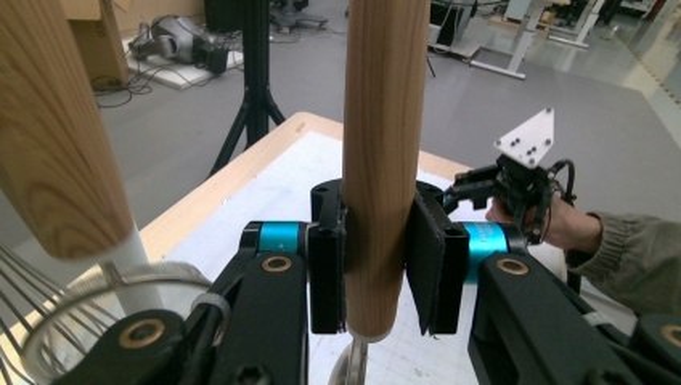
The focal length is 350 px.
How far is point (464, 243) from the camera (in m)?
0.074
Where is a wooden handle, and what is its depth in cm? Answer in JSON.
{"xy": [389, 21], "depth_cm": 7.2}
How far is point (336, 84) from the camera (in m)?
2.467
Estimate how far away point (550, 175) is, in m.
0.379
